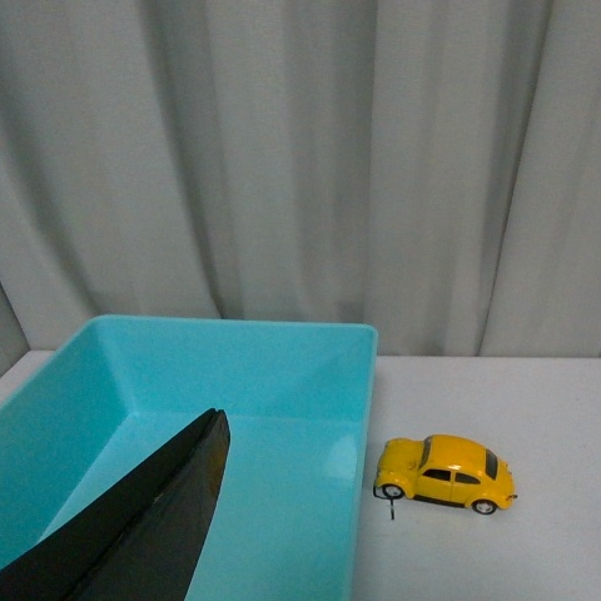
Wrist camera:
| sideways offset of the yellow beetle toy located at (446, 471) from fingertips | 4.3cm to the right |
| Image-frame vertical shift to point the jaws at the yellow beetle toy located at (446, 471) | down |
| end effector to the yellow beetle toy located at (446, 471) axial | 18.2cm |
